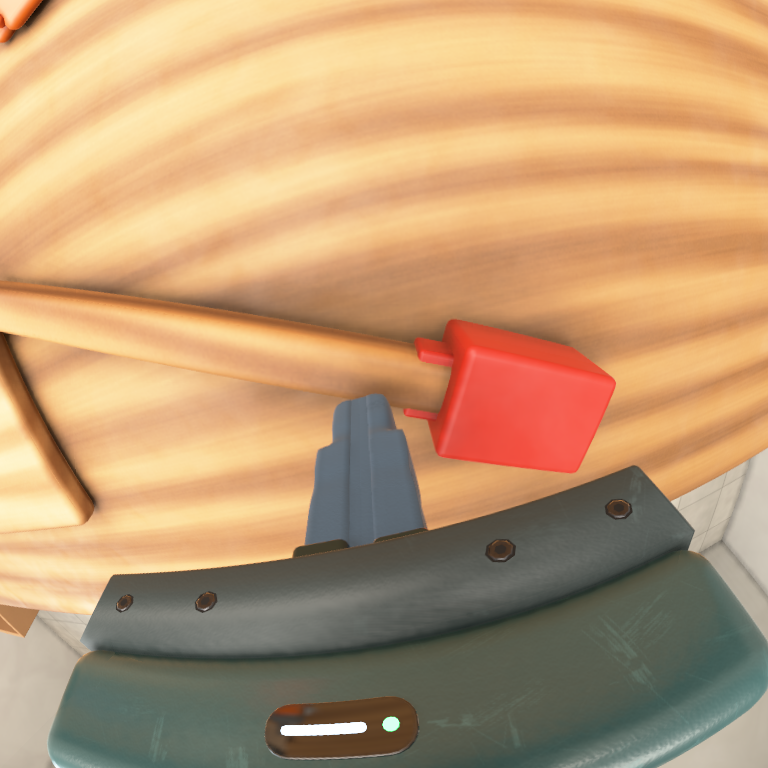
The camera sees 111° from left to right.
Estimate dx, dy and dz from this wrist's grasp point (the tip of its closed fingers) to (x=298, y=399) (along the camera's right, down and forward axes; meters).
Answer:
(-0.038, -0.006, 0.052)

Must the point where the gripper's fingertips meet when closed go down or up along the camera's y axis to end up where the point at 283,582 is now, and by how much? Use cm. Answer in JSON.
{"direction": "down", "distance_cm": 2.0}

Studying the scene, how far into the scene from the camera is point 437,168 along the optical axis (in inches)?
6.37

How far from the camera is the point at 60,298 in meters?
0.15

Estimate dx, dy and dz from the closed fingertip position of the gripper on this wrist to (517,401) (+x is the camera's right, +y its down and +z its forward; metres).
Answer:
(0.062, -0.006, 0.005)

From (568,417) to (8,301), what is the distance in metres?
0.29

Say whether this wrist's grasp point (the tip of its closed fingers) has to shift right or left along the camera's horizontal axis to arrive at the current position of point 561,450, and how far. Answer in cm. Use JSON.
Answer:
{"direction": "right", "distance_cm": 8.8}

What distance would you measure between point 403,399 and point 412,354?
0.77 inches

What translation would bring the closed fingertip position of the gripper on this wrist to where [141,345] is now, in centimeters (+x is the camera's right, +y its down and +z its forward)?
(-10.2, -3.1, 0.3)

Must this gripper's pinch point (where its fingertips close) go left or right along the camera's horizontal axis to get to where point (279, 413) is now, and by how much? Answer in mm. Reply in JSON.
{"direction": "left", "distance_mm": 49}

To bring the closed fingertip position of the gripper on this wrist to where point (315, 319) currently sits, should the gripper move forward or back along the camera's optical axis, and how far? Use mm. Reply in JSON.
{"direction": "forward", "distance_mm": 35}

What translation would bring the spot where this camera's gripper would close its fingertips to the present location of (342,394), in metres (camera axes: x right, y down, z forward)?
(-0.011, -0.009, 0.016)

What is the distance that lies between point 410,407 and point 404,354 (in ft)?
0.08

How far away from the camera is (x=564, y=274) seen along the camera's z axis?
0.608 feet

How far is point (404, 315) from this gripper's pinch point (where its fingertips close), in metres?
0.06

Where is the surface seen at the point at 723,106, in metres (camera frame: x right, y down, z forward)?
(0.215, -0.176, 0.141)

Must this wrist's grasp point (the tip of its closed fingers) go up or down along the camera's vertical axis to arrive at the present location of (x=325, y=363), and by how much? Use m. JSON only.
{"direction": "up", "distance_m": 0.022}

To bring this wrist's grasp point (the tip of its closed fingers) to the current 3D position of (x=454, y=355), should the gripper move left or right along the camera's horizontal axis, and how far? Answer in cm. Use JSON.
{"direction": "right", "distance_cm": 3.6}

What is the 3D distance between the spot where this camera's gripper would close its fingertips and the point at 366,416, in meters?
0.02

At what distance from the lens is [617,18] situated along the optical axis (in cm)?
12.4
